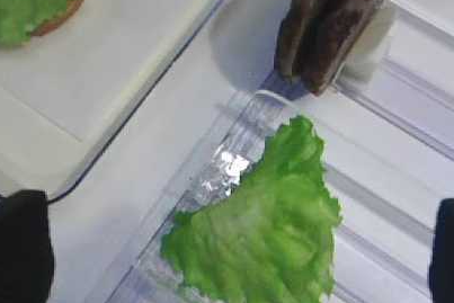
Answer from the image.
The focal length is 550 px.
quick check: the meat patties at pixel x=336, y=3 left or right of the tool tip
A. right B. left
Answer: A.
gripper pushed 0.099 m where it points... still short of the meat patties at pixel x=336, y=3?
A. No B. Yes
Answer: B.
